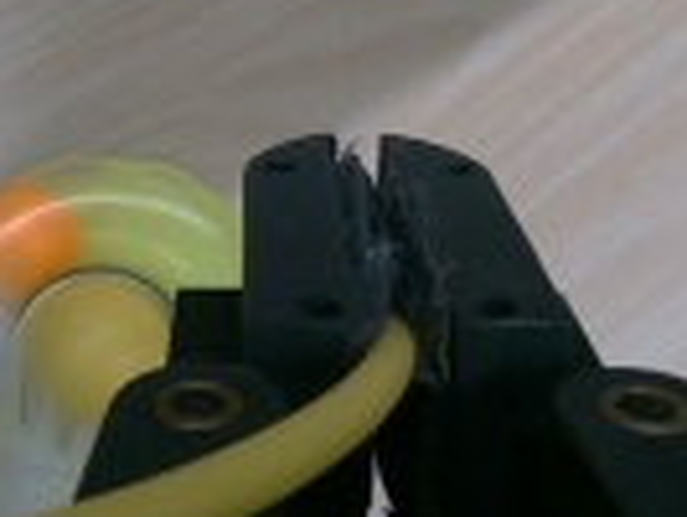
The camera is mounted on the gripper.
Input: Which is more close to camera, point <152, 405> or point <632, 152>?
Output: point <152, 405>
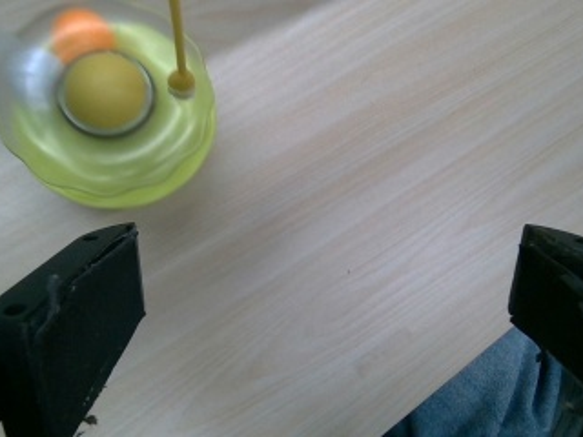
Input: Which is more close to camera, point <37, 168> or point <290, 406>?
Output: point <37, 168>
